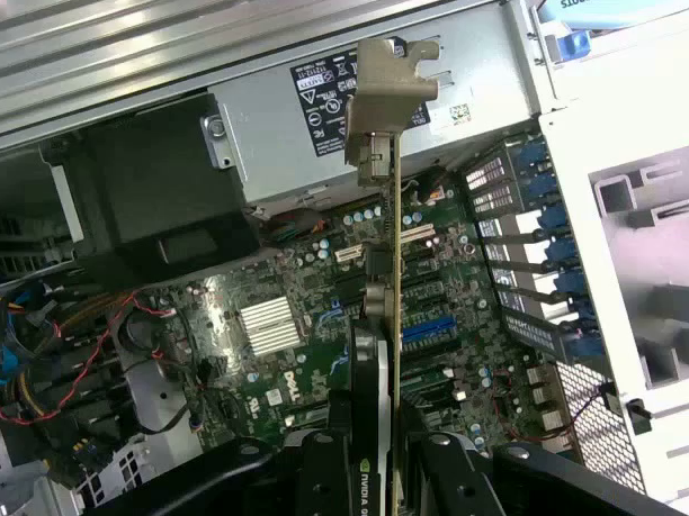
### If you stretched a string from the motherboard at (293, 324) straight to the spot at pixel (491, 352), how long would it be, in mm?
186mm

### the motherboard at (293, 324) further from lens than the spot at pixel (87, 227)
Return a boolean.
true

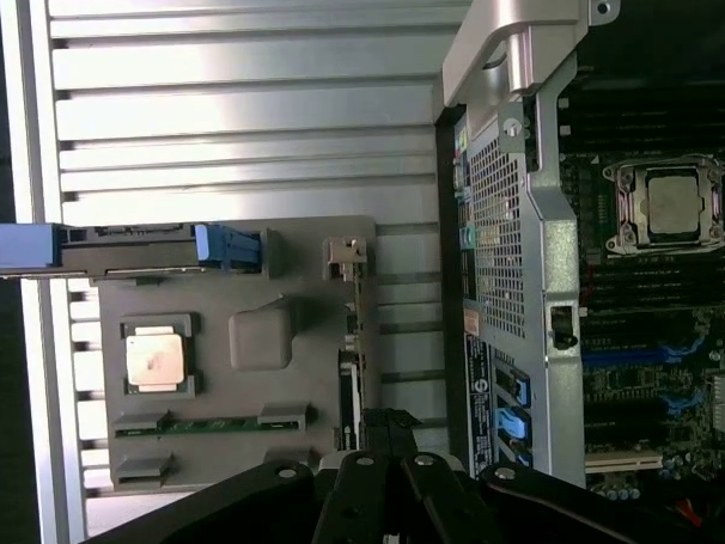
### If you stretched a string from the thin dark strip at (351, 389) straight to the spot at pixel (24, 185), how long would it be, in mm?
311mm

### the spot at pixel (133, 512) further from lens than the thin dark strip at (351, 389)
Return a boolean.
true

